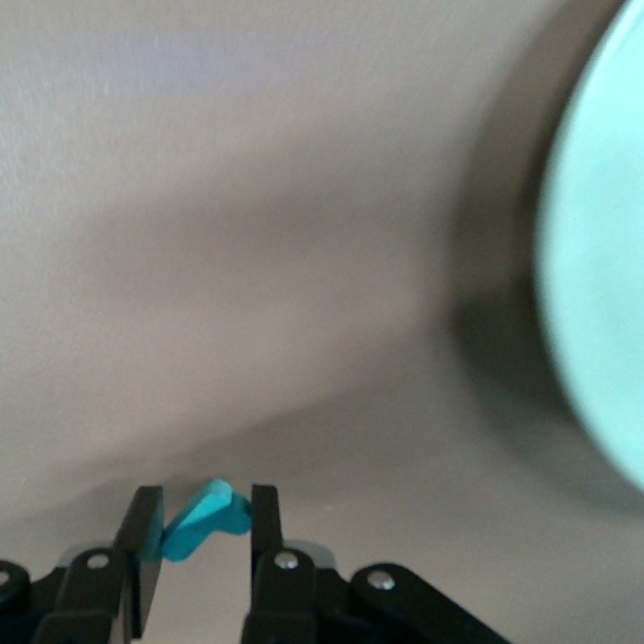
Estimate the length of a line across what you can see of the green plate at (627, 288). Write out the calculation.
Physical size ≈ 12.3 cm
Edge pixels: (616, 16), (616, 468)
Apparent size = 468 - 16 = 452 px
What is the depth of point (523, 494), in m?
0.19
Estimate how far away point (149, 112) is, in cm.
15.6
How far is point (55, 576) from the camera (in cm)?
12.0
